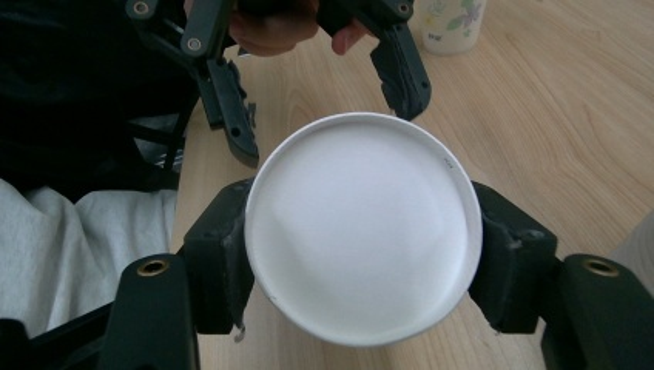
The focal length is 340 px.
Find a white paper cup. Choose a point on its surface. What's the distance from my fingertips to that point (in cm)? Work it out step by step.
Where the fingertips would meet: at (352, 204), depth ≈ 11.2 cm
White paper cup: at (363, 232), depth ≈ 7.9 cm
Forward = object depth - fingertip depth = 7.9 - 11.2 = -3.3 cm
Right of the fingertips ≈ 0.0 cm
Down from the fingertips ≈ 0.5 cm
Total distance = sqrt(forward^2 + right^2 + down^2) = sqrt((-3.3)^2 + 0.0^2 + 0.5^2) = 3.3 cm
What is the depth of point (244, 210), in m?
0.080
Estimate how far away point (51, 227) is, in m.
0.260
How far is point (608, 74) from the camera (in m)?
0.272
